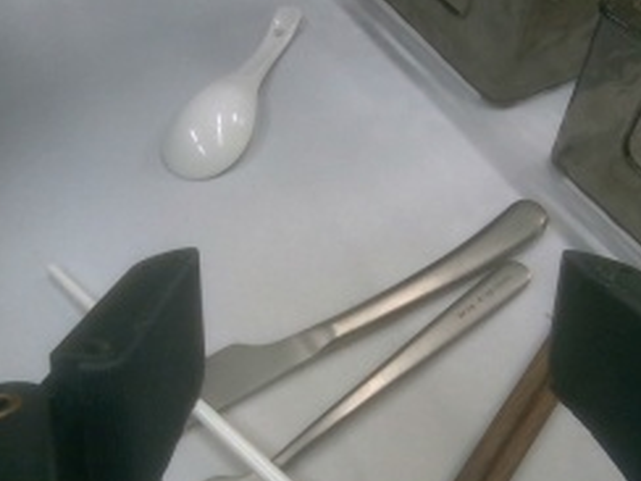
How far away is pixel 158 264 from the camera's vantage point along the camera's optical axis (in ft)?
0.299

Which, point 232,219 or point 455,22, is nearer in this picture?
point 232,219

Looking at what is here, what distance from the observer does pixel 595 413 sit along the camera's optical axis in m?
0.087

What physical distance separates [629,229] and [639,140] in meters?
0.040

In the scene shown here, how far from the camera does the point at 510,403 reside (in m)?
0.190

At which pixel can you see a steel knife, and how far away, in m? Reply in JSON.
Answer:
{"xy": [387, 295], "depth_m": 0.218}

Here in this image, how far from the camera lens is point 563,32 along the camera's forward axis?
26.0 cm

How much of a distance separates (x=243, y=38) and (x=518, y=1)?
15.9 cm

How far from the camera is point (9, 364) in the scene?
21.4 cm

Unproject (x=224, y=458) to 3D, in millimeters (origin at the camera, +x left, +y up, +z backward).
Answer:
(32, -72, -187)

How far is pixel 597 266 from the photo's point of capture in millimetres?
90

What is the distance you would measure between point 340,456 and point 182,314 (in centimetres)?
11.9

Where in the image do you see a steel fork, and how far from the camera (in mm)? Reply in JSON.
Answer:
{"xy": [348, 411], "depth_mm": 192}

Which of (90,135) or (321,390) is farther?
(90,135)

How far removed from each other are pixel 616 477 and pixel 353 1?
29.0cm

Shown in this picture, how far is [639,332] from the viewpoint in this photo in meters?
0.077

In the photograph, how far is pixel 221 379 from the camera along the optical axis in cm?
20.2

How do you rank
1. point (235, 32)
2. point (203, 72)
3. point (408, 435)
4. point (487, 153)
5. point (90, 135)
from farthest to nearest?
point (235, 32), point (203, 72), point (90, 135), point (487, 153), point (408, 435)

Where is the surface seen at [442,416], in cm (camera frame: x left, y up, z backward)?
(-4.1, -6.0, -19.3)
